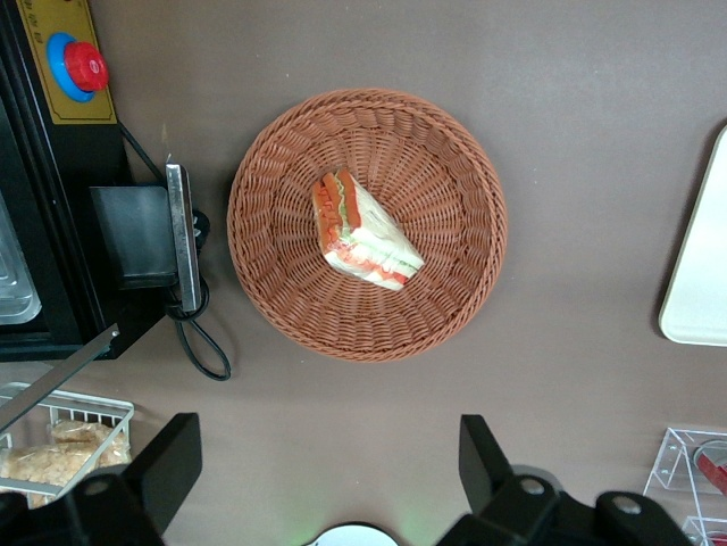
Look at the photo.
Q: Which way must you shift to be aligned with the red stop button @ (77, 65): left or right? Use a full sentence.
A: Measured against the claw, the red stop button @ (77, 65) lies left.
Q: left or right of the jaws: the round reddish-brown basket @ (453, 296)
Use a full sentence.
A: The lateral correction needed for the round reddish-brown basket @ (453, 296) is to the right.
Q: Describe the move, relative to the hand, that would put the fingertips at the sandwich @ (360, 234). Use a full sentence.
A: The move that takes the tool tip to the sandwich @ (360, 234), in its own frame, is 0.3 inches right, 2.1 inches up and 9.1 inches forward.
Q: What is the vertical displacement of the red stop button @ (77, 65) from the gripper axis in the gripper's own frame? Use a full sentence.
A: In the eye-in-hand camera, the up/down gap between the gripper's aim and the red stop button @ (77, 65) is 7.9 inches up.
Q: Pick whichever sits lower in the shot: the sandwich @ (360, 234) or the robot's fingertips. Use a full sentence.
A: In the shot, the robot's fingertips appear lower than the sandwich @ (360, 234).
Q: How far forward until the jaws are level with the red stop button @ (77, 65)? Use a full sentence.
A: To be level with the red stop button @ (77, 65), the gripper must still advance 10.3 inches.
